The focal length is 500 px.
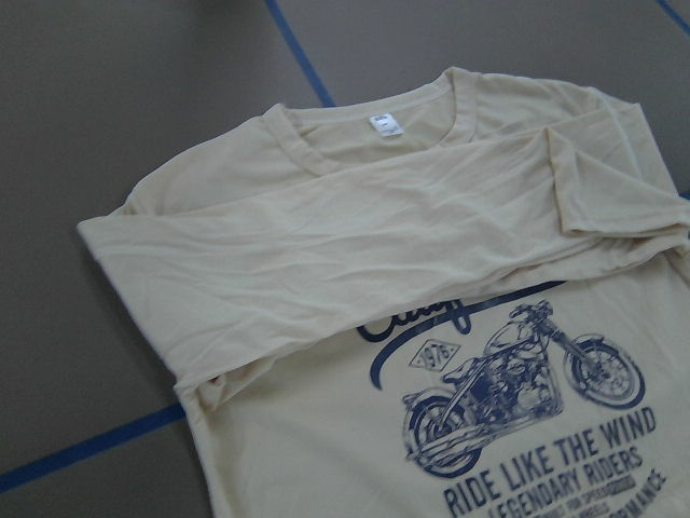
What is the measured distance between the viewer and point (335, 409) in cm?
31.5

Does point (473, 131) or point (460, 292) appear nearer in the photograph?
point (460, 292)

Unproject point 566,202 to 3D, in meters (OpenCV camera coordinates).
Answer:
(0.175, -0.047, 0.398)

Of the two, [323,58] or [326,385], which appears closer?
[326,385]

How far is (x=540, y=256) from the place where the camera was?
372 millimetres

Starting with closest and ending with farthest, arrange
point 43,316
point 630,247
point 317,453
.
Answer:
1. point 317,453
2. point 43,316
3. point 630,247

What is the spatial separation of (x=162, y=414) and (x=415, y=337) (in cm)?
17.0

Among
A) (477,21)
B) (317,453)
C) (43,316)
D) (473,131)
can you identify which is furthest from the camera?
(477,21)

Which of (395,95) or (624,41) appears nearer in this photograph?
(395,95)

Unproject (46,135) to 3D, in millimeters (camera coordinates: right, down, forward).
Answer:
(-229, -97, 383)

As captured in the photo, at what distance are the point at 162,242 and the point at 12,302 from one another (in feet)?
0.330

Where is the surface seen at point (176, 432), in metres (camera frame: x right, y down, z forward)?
(-0.102, 0.103, 0.303)

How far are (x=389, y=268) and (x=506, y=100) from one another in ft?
0.681

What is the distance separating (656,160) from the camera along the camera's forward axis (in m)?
0.432

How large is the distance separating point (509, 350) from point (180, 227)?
247 millimetres

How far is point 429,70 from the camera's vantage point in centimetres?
45.3

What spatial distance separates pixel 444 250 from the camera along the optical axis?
1.204 ft

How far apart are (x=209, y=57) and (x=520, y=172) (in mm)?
281

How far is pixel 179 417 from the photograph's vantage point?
0.307 m

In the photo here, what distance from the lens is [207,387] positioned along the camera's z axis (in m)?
0.312

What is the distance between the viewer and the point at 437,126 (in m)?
0.427

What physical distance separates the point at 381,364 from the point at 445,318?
58 mm

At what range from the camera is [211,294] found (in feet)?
1.115
